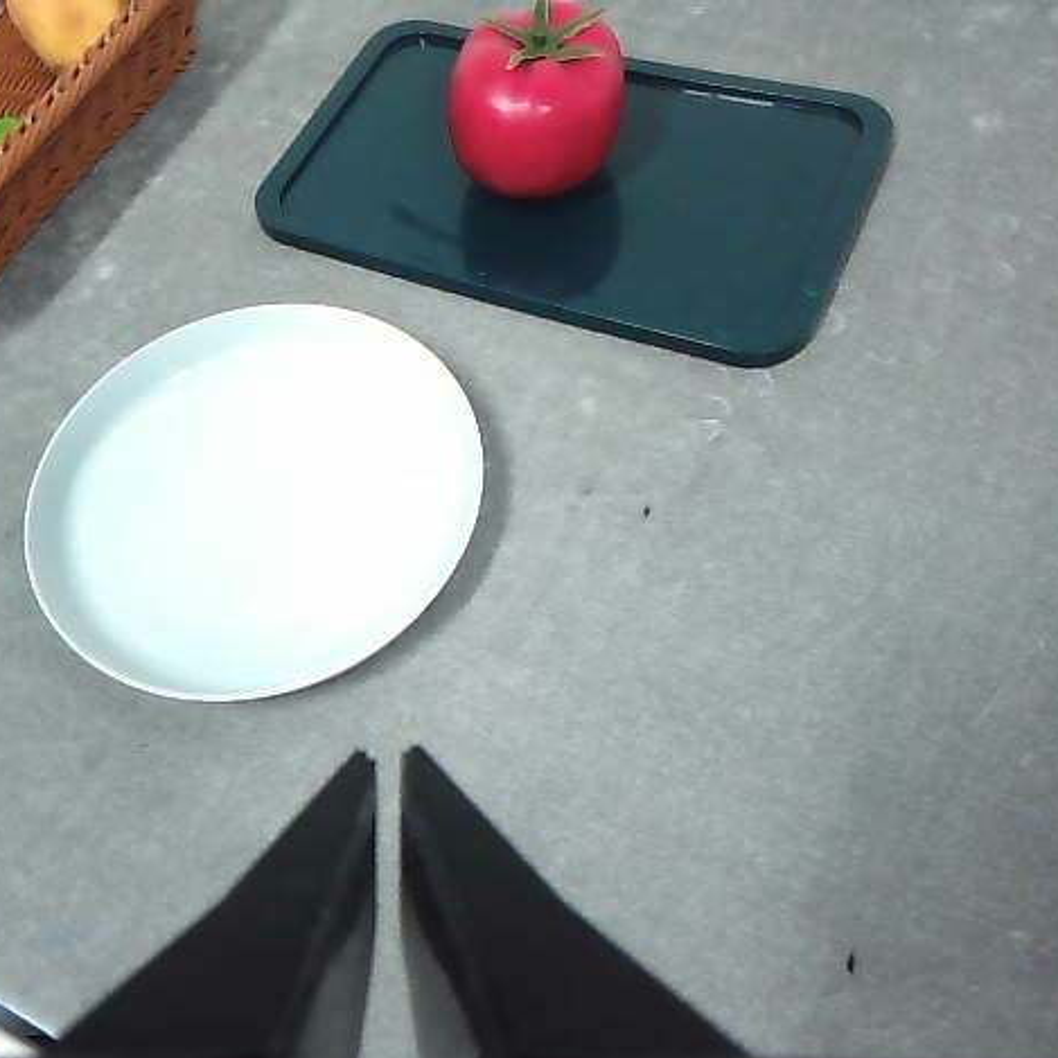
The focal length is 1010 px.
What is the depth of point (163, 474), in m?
0.428
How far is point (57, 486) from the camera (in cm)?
42.3
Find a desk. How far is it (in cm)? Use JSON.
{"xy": [725, 635], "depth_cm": 35.8}
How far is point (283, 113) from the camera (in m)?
0.542
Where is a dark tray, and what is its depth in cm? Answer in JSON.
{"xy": [725, 226], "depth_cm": 44.8}
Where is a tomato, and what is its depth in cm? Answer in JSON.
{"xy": [538, 102], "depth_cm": 42.6}
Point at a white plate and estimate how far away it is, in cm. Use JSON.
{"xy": [256, 499], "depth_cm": 41.4}
